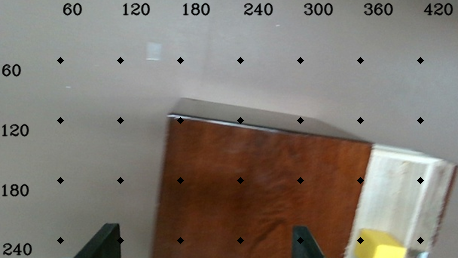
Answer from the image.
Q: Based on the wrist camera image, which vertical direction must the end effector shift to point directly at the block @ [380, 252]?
down
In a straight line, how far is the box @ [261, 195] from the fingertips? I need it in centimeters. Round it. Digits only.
20
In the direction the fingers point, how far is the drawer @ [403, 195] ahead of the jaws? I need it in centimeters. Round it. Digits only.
30
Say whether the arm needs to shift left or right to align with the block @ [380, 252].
right
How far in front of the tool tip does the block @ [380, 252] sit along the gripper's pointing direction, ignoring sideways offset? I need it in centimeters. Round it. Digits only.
26
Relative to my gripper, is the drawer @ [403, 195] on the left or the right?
right
